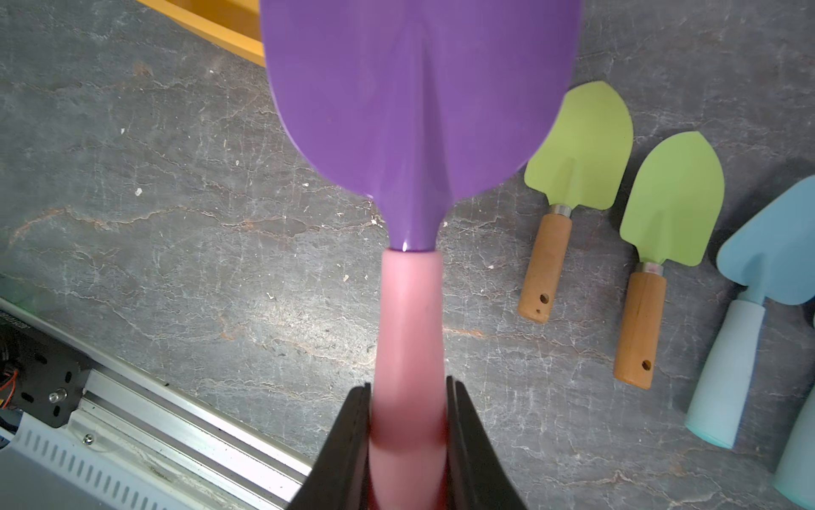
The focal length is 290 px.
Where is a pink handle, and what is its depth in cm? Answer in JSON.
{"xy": [408, 408], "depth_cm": 7.7}
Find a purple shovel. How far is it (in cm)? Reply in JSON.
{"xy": [417, 91], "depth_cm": 7.2}
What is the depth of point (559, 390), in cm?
24.7
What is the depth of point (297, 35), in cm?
7.0
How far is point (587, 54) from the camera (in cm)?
24.3
